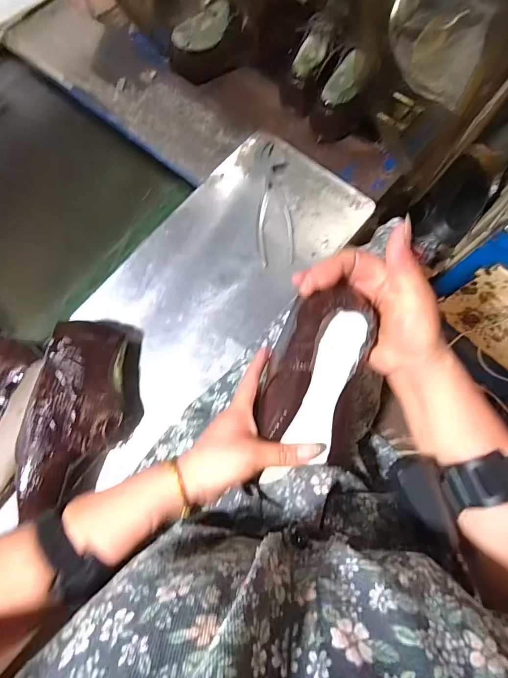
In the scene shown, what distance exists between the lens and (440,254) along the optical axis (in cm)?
107.9

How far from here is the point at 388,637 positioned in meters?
0.188

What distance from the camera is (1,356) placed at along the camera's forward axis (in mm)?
454

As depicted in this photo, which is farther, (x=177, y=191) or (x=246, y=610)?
(x=177, y=191)

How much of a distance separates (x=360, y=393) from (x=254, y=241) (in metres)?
0.253

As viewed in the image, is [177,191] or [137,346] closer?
[137,346]

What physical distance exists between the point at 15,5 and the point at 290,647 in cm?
95.2

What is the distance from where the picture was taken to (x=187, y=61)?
65.6cm

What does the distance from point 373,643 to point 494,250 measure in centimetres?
74.9

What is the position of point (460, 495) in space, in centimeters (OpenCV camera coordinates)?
(16.4, 12.4, 30.3)

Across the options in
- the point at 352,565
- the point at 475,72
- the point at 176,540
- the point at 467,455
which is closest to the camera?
the point at 352,565

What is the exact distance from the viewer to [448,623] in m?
0.201

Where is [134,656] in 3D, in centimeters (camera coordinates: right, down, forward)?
(-5.4, 14.5, 17.4)

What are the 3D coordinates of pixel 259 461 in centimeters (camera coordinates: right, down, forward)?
(0.5, 10.8, 33.7)

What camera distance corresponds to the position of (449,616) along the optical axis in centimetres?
20.6

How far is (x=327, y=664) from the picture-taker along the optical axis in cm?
17.5

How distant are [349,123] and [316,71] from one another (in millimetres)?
94

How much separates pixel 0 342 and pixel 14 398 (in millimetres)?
80

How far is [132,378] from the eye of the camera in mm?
494

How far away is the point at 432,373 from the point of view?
1.012 ft

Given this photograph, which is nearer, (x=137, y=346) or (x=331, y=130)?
(x=137, y=346)

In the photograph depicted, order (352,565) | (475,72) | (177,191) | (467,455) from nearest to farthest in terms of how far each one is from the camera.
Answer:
(352,565) < (467,455) < (475,72) < (177,191)

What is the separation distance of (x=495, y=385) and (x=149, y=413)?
3.848 feet
